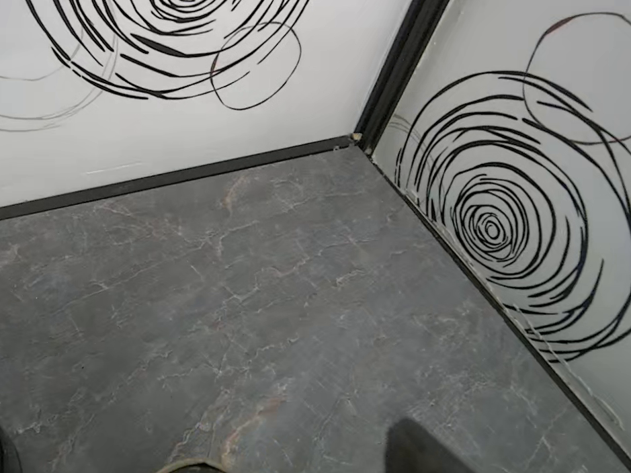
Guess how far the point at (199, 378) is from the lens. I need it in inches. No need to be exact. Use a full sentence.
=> The estimated depth of the point at (199, 378) from the camera is 17in.
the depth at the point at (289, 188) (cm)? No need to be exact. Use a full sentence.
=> Looking through the camera, the point at (289, 188) is about 61cm away.
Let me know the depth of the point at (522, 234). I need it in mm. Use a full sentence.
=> In camera coordinates, the point at (522, 234) has a depth of 619mm.
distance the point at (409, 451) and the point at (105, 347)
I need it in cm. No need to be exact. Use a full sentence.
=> The point at (409, 451) and the point at (105, 347) sit about 39cm from each other.
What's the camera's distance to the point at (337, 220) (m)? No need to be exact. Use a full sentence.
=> The point at (337, 220) is at a depth of 0.60m.
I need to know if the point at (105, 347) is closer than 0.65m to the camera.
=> yes
